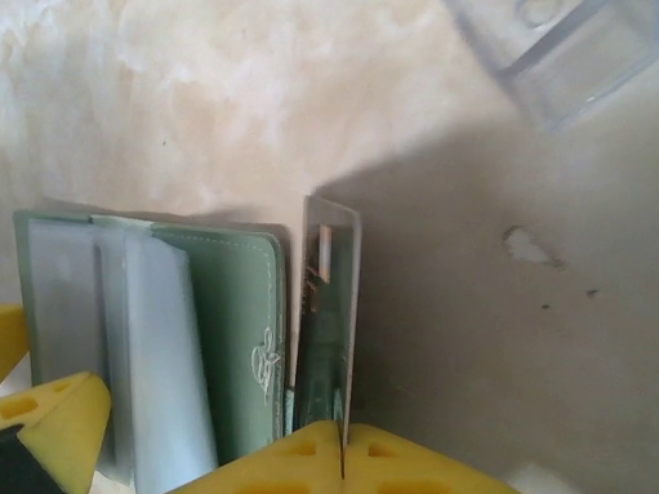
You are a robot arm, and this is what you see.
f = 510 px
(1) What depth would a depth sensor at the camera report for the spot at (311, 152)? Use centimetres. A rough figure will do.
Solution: 13cm
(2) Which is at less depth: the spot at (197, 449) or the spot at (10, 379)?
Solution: The spot at (197, 449)
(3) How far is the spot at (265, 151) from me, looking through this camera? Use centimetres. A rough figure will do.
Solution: 14cm
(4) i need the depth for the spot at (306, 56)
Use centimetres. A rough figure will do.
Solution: 12cm
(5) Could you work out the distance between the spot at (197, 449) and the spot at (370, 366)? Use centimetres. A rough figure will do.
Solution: 7cm
